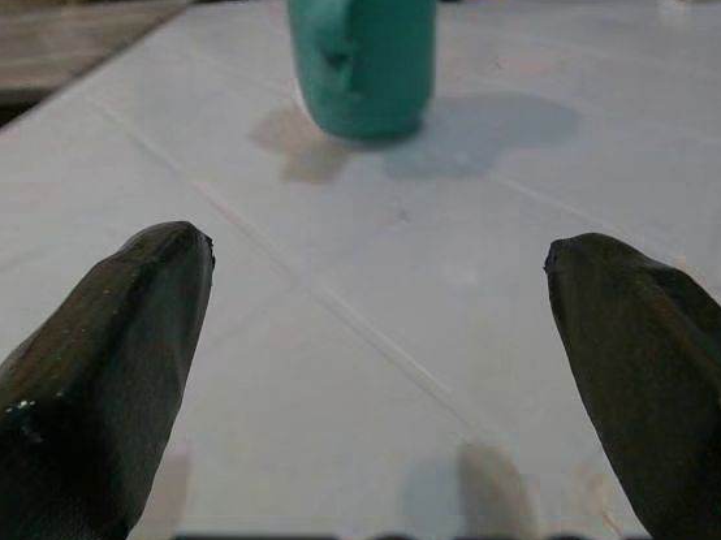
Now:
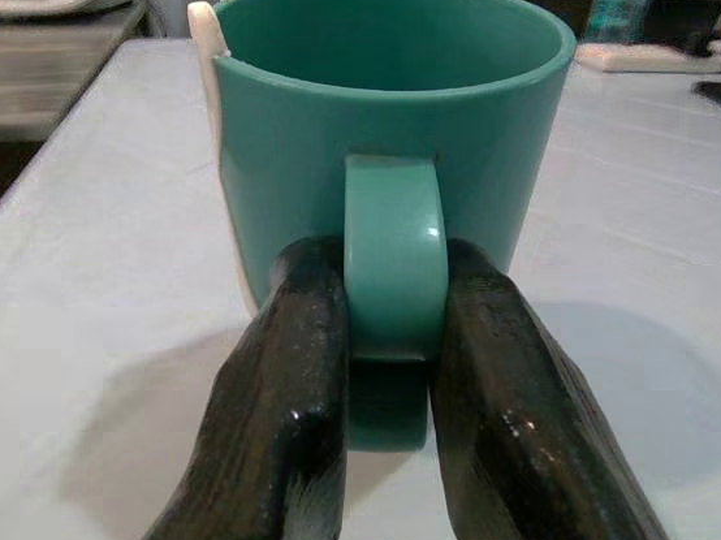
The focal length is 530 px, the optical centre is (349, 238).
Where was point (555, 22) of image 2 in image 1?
out of view
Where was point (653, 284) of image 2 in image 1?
[395, 187]
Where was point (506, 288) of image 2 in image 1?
on the gripper
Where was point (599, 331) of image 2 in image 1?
[285, 222]
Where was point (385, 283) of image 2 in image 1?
out of view
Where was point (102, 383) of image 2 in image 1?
out of view
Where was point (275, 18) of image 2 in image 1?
out of view
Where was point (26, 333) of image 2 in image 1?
out of view
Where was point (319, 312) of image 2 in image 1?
on the gripper
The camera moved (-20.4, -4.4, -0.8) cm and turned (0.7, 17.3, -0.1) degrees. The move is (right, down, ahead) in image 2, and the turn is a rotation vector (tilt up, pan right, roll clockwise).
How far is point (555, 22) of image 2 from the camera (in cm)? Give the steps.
In image 1: out of view, so can't triangulate
Depth ≈ 11.5 cm
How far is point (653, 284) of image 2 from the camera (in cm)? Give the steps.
In image 1: (395, 187)
Lens distortion: small
Corrected for the turn = (395, 187) rotated by (-0.7, -17.3, 0.1) degrees = (233, 193)
Disparity in x = 233 - 653 = -420 px
Pixels from centre = 233 - 349 = -116 px
Depth = (focal length · move right - pixels from centre · move ahead) / disparity = (530 · (-20.4) - (-116) · (-0.8)) / (-420) = (-10812 - 92.8) / (-420) = -10904.8 / (-420) = 26.0 cm
